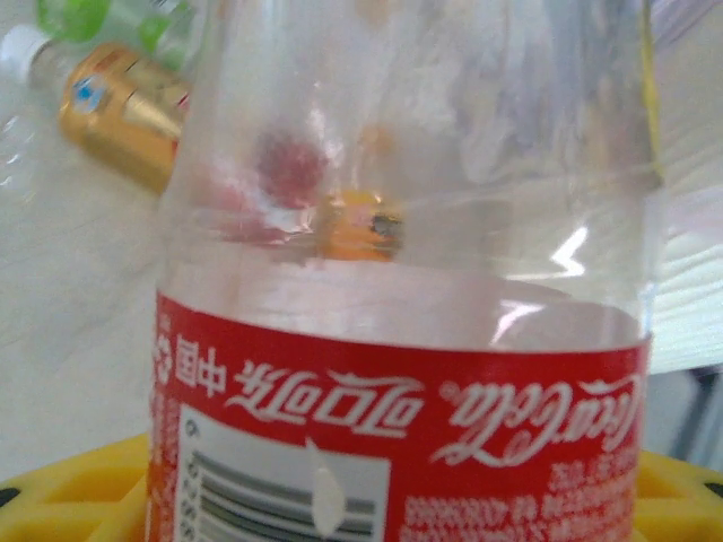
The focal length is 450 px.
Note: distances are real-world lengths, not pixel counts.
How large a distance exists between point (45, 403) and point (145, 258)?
9.1cm

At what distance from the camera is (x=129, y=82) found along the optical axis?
0.231 m

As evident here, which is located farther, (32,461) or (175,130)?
(175,130)

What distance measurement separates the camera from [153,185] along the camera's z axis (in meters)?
0.254

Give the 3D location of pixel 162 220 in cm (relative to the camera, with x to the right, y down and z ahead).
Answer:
(-12.0, -3.2, 27.5)

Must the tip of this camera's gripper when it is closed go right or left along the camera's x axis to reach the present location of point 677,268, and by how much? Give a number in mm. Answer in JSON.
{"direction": "right", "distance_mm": 202}

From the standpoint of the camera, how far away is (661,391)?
1.505 ft

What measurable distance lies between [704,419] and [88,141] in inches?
24.40

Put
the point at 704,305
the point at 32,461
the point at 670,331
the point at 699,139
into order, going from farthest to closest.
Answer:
the point at 670,331
the point at 704,305
the point at 699,139
the point at 32,461

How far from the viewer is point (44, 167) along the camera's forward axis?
0.256m

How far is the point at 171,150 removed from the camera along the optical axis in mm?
235

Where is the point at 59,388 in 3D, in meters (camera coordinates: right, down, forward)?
(-0.146, 0.058, 0.217)

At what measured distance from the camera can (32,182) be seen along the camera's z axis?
0.249 meters

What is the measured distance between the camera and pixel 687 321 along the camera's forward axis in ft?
0.958

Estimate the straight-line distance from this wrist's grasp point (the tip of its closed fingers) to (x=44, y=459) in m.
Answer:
0.189

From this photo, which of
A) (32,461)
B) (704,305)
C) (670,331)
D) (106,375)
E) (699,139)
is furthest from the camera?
(670,331)

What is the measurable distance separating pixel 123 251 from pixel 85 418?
94 mm

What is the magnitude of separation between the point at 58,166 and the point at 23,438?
152mm

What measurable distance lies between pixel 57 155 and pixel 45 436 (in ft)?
0.528

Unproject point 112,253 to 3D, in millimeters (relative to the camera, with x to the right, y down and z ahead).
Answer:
(-140, -11, 255)

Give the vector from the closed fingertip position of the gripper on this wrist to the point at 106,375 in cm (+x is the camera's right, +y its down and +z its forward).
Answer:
(-13.0, 1.8, 13.6)

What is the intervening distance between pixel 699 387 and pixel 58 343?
62.2 cm

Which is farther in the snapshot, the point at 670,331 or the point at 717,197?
the point at 670,331

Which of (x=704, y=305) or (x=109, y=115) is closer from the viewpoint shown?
(x=109, y=115)

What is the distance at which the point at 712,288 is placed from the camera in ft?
0.880

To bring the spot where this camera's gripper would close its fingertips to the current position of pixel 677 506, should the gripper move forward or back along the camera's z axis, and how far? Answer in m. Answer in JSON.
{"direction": "back", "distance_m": 0.036}

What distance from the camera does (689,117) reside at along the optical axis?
0.839 feet
